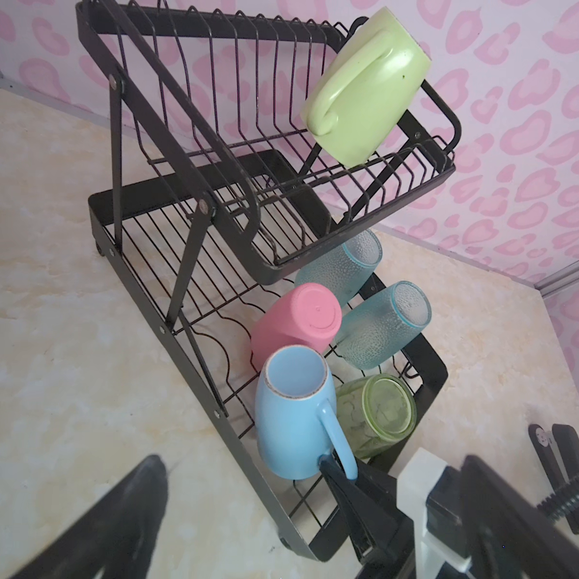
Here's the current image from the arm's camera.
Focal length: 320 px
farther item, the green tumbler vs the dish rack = The green tumbler.
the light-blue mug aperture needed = 76 mm.
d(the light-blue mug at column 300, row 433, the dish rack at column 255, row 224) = 186 mm.
